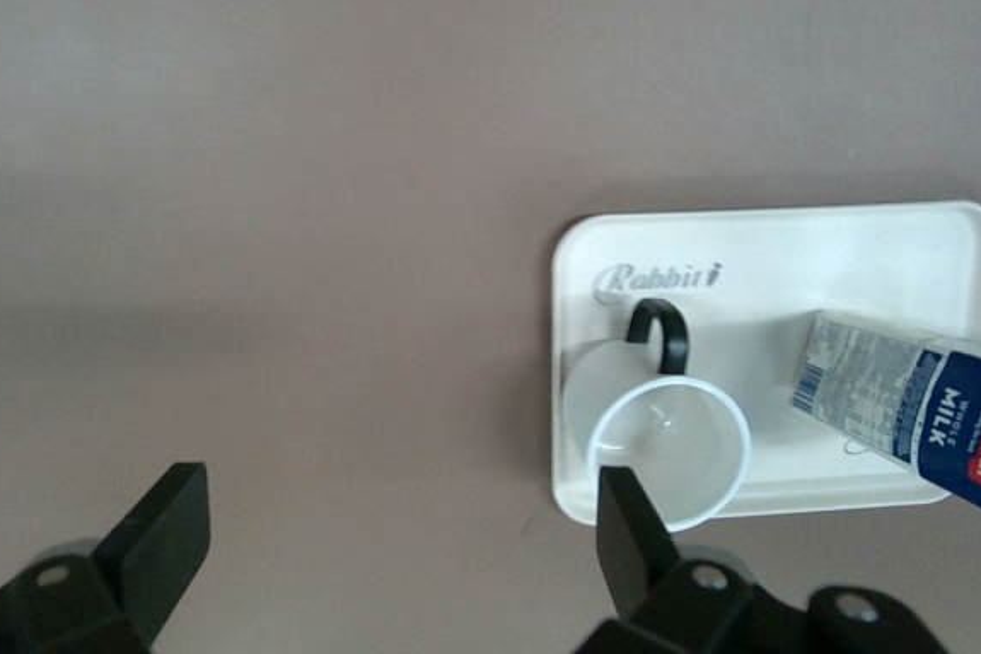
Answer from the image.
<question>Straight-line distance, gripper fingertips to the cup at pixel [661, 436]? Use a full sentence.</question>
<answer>The distance separating the cup at pixel [661, 436] from the fingertips is 35 cm.</answer>
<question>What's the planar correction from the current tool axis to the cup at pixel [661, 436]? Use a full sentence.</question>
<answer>To center the cup at pixel [661, 436] on the tool axis, the gripper moves 16 cm right and 9 cm down.</answer>
